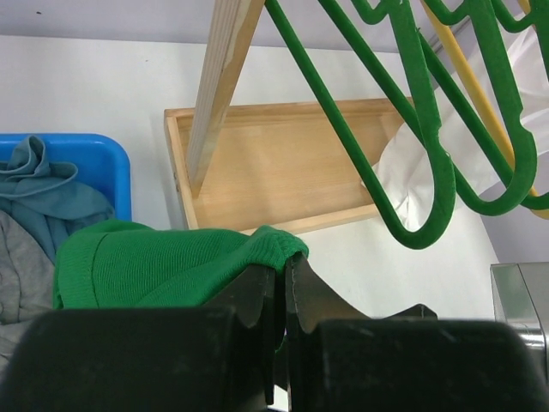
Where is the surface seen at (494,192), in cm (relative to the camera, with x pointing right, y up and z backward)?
(48.5, 3.1, -74.7)

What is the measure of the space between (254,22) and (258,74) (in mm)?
480

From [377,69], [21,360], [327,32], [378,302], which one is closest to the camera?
[21,360]

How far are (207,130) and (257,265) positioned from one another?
0.889 ft

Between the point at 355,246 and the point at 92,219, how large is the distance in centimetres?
44.1

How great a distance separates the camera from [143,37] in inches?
24.54

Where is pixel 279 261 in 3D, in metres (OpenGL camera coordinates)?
(0.000, -0.019, -0.116)

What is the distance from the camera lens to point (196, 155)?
43.3 cm

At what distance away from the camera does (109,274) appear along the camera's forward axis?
6.05 inches

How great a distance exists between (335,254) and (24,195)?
1.542ft

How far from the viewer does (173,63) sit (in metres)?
0.632

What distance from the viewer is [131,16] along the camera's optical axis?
1.900ft

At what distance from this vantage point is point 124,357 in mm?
31

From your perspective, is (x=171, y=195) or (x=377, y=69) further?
(x=171, y=195)

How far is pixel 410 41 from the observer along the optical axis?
0.545ft

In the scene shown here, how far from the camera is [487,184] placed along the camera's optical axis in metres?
0.537

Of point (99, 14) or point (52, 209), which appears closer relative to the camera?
point (52, 209)

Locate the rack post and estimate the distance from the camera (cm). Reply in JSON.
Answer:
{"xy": [225, 86], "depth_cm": 29.2}
